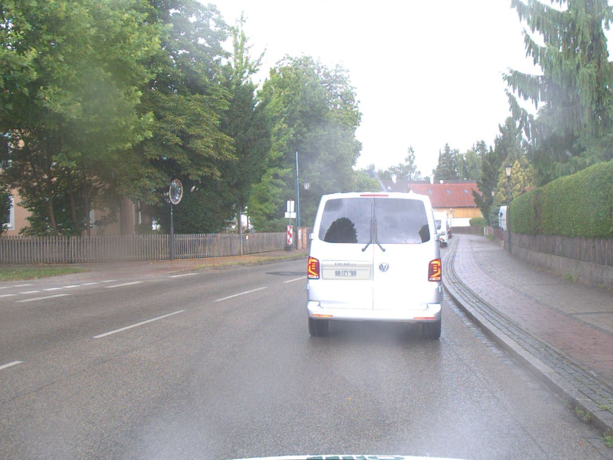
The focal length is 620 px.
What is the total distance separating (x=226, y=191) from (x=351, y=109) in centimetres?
3165

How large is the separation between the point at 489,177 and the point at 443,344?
55.0 m

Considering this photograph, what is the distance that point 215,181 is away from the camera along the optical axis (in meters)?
26.8

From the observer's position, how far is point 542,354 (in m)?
6.87

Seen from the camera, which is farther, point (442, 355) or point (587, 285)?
point (587, 285)

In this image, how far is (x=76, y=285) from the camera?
16132mm

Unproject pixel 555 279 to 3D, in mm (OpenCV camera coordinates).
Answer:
(6236, 1185, 15330)

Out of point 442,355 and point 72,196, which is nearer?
point 442,355

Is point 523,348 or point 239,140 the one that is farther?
point 239,140

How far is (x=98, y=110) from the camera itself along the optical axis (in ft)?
54.9

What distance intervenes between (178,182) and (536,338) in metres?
19.3

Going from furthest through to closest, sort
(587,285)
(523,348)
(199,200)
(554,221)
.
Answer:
(199,200)
(554,221)
(587,285)
(523,348)

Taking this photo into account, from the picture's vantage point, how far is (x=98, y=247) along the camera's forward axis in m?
23.7

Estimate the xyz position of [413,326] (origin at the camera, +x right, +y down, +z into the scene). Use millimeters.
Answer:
(1351, 1151, 7756)

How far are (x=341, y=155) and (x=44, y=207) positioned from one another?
24.8 metres

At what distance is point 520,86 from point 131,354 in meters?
16.4

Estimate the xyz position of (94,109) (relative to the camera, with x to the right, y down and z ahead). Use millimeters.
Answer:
(-5627, -3051, 16549)

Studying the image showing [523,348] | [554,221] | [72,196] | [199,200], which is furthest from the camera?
[199,200]

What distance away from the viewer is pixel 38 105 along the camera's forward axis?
1664cm

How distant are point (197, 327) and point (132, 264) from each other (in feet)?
47.9

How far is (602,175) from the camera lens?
1332cm

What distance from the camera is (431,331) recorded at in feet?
25.5

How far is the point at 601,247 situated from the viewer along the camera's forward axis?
44.8 ft
